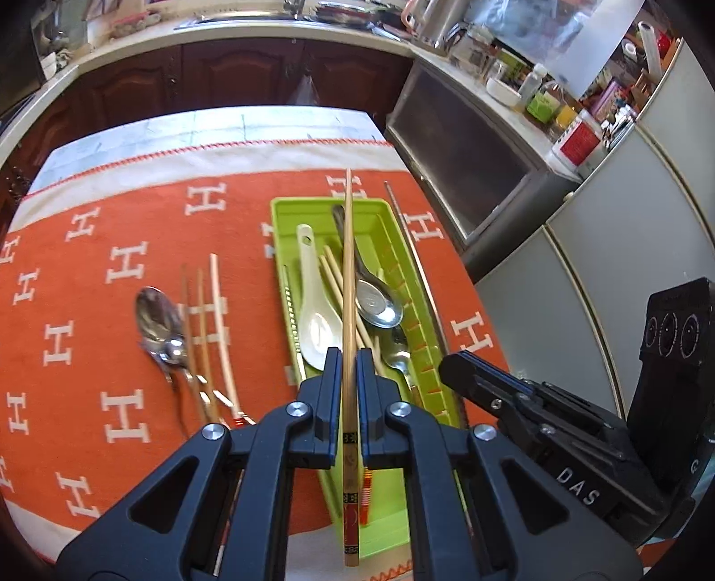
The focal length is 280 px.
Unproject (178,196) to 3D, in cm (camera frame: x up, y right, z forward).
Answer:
(9.8, -19.8, 26.2)

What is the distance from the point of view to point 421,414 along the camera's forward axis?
7.4 centimetres

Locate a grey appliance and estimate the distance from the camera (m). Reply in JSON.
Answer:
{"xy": [469, 148], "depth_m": 0.621}

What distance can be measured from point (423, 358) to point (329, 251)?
0.426 feet

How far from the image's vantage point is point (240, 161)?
313 millimetres

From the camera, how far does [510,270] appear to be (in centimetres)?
59.7

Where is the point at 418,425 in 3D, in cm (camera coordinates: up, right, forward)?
(-4.2, 2.0, 7.0)

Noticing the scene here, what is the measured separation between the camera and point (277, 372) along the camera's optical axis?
0.682ft

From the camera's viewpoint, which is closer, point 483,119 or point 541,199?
point 541,199

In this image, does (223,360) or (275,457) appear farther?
(223,360)

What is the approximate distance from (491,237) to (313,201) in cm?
55.8

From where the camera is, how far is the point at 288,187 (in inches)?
12.24

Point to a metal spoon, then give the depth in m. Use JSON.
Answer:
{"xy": [154, 313], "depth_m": 0.182}

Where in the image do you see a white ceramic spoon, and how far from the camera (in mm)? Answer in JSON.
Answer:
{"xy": [313, 313], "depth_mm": 228}

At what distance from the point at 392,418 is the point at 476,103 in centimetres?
74.5

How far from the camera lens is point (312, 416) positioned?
0.078m

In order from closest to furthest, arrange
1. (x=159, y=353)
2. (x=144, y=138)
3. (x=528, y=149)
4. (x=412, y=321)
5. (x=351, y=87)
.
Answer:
(x=159, y=353), (x=412, y=321), (x=144, y=138), (x=528, y=149), (x=351, y=87)

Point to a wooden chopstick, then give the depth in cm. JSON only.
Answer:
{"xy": [349, 268], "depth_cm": 14.9}

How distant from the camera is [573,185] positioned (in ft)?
1.506

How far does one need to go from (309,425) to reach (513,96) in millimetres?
860

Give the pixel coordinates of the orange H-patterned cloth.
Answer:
(112, 313)

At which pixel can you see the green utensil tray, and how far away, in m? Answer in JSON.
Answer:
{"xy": [286, 215], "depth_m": 0.249}

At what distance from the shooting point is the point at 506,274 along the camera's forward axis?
61.0cm
